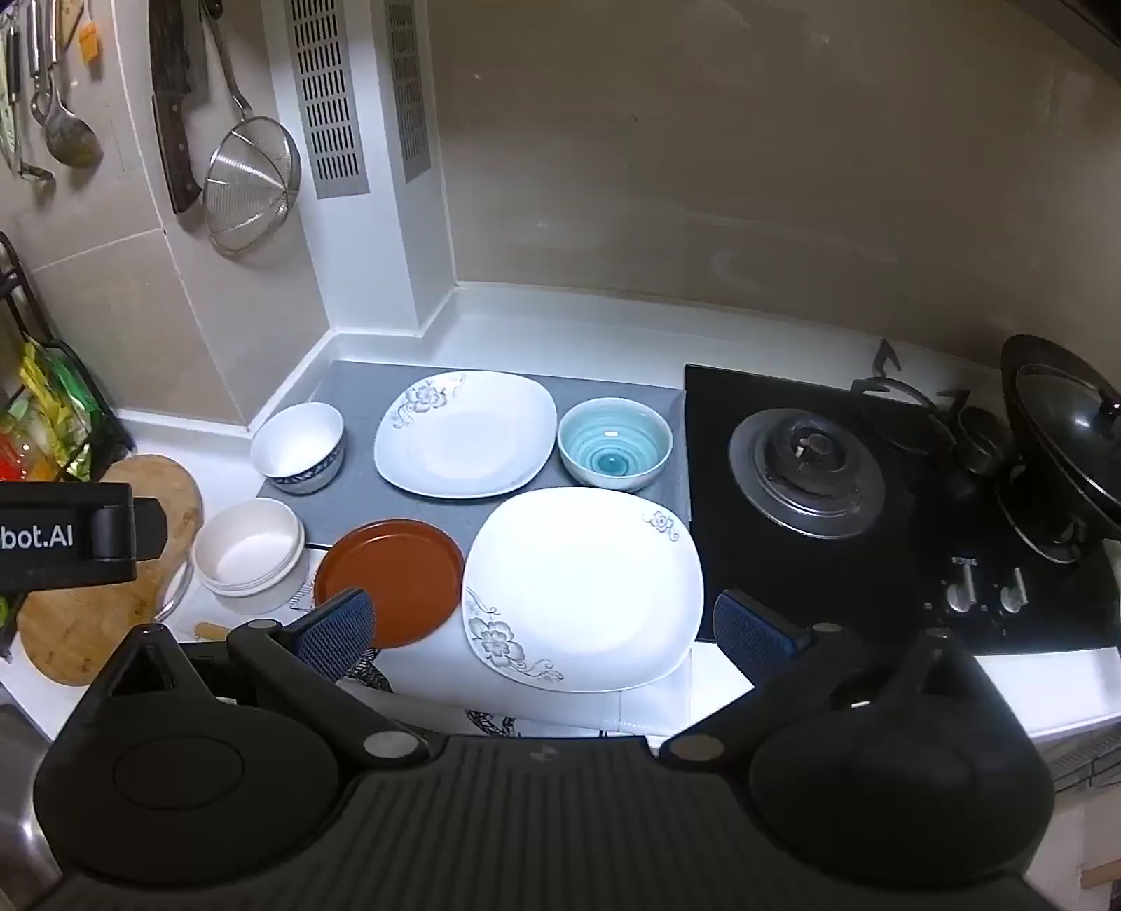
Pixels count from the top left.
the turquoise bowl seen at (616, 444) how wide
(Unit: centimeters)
Just about 12.6 cm.

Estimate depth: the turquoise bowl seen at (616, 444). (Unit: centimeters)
Around 60.1 cm.

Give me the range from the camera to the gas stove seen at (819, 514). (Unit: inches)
Depth: 20.7 in.

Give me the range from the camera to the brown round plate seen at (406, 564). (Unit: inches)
19.9 in.

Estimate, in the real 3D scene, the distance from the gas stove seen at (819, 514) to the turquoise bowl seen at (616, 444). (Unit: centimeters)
My estimate is 24.7 cm.

